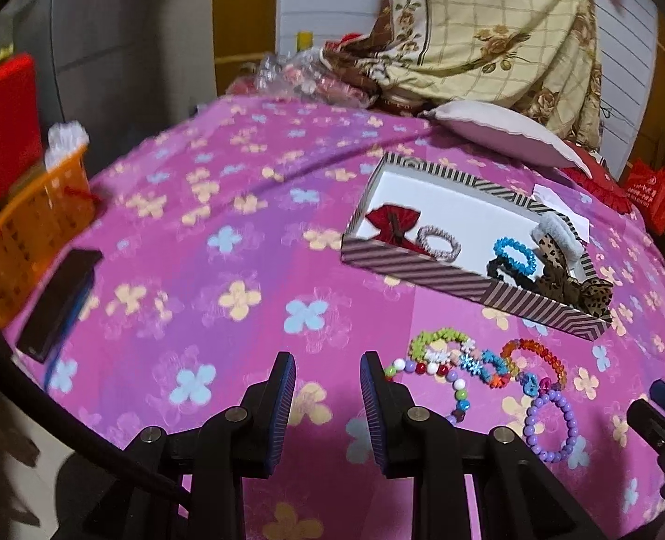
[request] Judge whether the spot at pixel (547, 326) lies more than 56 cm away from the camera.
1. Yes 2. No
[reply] 2. No
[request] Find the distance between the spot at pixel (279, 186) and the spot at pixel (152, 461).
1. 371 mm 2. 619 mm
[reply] 1. 371 mm
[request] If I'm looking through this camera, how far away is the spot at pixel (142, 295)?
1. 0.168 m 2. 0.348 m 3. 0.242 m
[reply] 3. 0.242 m
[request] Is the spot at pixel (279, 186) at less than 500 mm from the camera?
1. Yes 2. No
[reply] 1. Yes
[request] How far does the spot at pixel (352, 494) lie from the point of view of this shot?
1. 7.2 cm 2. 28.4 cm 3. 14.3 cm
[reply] 3. 14.3 cm
